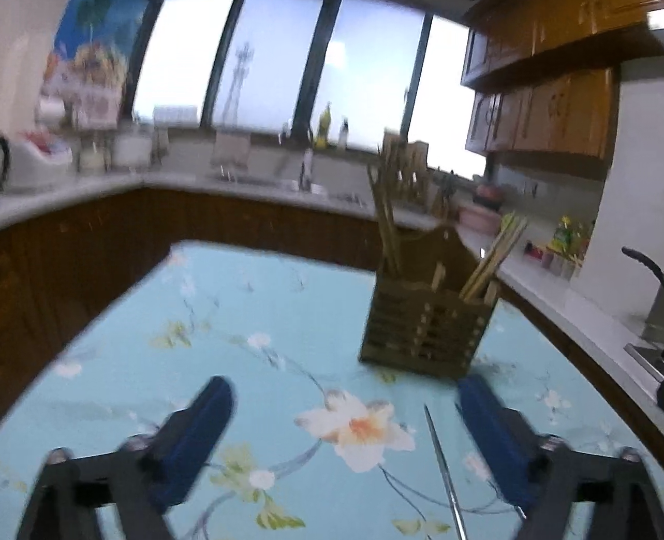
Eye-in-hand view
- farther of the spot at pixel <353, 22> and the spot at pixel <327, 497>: The spot at pixel <353, 22>
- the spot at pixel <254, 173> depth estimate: 1.8m
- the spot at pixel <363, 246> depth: 1.4m
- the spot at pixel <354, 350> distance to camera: 0.4m
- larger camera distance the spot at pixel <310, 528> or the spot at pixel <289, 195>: The spot at pixel <289, 195>
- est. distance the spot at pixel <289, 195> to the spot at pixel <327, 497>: 1.3m
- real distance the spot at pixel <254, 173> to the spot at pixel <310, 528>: 1.9m
